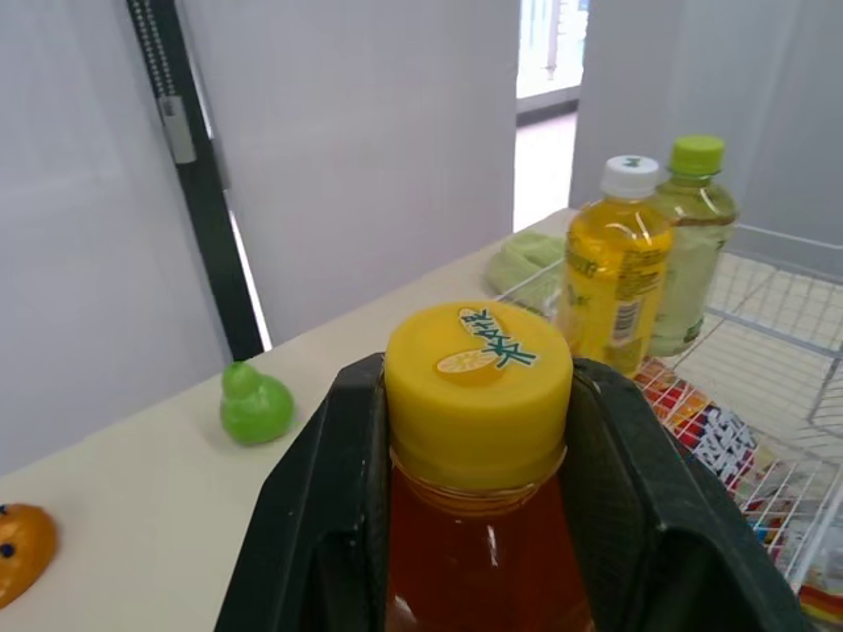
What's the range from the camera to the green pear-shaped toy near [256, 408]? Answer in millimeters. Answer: 518 millimeters
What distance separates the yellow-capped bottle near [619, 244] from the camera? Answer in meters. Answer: 0.296 meters
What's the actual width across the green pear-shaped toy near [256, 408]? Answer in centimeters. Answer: 7.1 centimeters
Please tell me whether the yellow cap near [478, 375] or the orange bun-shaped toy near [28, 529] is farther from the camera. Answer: The orange bun-shaped toy
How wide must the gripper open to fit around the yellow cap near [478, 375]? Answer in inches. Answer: 1.1 inches
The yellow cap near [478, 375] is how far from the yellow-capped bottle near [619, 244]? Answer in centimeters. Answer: 24.5 centimeters
